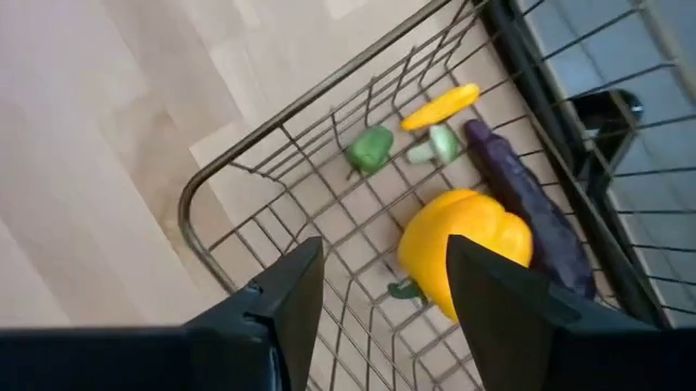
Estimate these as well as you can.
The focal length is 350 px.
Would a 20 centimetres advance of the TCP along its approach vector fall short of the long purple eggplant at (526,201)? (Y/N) N.
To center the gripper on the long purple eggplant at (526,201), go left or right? Right.
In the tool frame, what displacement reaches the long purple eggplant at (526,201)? Right by 11.6 centimetres, down by 3.4 centimetres, forward by 13.3 centimetres.
